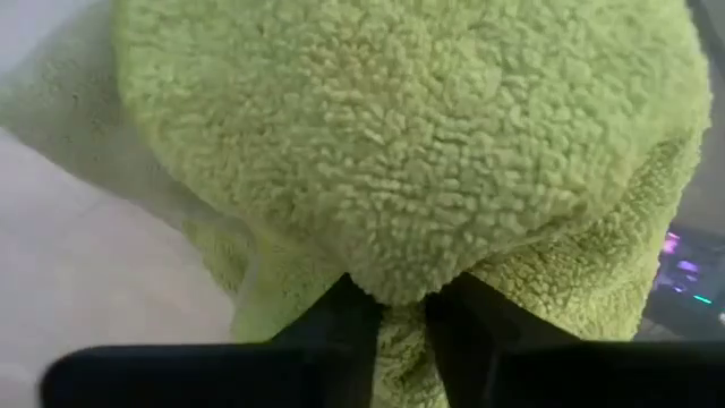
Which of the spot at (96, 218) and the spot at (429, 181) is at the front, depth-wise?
The spot at (429, 181) is nearer.

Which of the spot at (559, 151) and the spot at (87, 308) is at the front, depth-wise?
The spot at (559, 151) is nearer.

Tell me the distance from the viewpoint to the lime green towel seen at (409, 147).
The depth is 8 centimeters.

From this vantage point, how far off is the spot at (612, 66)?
It's about 9 centimeters away.

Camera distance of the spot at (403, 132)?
Estimated at 8 centimeters.

